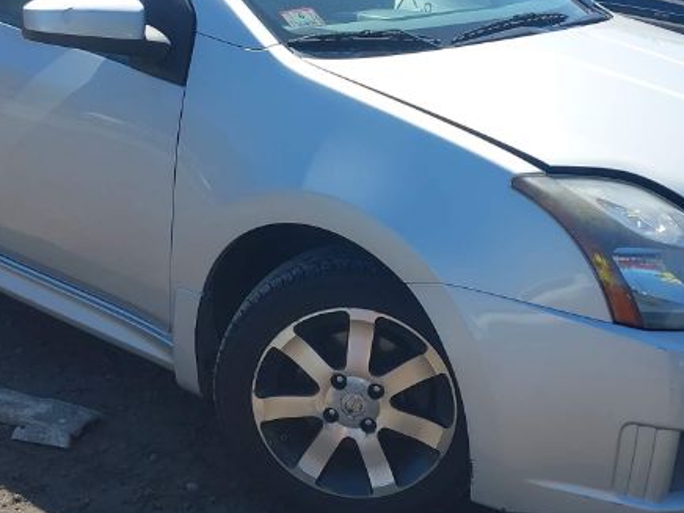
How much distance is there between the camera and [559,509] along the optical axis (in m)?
2.51

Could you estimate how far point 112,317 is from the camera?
10.4 feet

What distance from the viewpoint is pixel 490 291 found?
238 cm

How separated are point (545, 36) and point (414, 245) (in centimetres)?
111

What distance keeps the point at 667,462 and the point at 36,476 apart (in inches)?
66.1

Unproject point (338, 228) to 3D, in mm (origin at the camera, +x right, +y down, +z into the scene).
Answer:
(-9, -66, 2553)

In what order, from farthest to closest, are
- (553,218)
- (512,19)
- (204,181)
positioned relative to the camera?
(512,19) > (204,181) > (553,218)

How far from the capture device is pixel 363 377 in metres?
2.65

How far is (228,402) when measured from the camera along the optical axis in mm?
2853

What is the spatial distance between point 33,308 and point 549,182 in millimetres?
2044

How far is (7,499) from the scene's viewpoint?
2.96m

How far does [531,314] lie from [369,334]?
420 millimetres

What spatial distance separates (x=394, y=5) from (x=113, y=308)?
3.91 feet

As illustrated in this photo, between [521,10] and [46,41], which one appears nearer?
[46,41]

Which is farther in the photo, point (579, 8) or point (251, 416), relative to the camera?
point (579, 8)

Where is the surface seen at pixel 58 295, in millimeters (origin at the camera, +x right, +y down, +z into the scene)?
(-842, 115, 3317)

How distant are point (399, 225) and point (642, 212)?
0.52 meters

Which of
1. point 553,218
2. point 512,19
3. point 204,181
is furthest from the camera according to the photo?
point 512,19

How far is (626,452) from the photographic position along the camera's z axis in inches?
94.1

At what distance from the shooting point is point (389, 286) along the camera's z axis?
255cm

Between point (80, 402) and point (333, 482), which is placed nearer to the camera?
point (333, 482)

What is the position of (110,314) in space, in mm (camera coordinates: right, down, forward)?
(-660, 164, 3183)

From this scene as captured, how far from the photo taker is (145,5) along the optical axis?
295 centimetres
